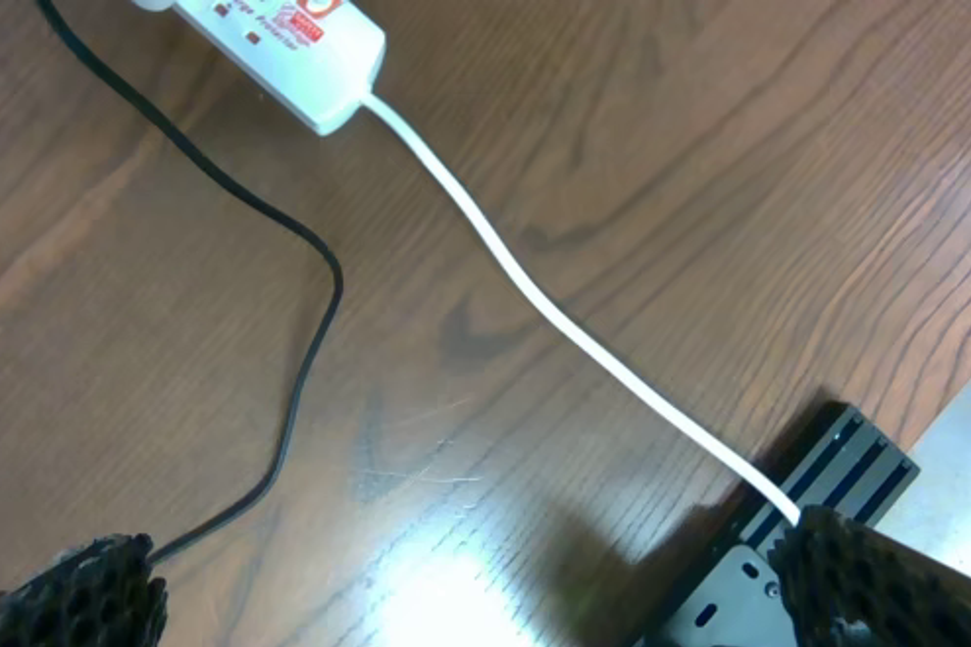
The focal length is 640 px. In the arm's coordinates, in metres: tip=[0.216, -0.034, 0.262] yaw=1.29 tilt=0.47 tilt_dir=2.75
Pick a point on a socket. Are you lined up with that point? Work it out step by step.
Socket: at (287, 46)
Spot straight below the gripper: (423, 431)
Error right in the image ~ -0.075 m
Error up in the image ~ 0.205 m
Image right, in the arm's axes = (cos(yaw), sin(yaw)) = (cos(1.29), sin(1.29)) = (0.277, 0.961)
Image up, in the arm's axes = (-sin(yaw), cos(yaw)) = (-0.961, 0.277)
Move = error right * image right + error up * image up = -0.075 * (0.277, 0.961) + 0.205 * (-0.961, 0.277) = (-0.218, -0.015) m
New position = tip + move = (0.216, -0.034) + (-0.218, -0.015) = (-0.002, -0.049) m
Length of the move = sqrt((-0.218)**2 + (-0.015)**2) = 0.219 m
Lined up (within 0.02 m)? 0.219 >= 0.02, so no
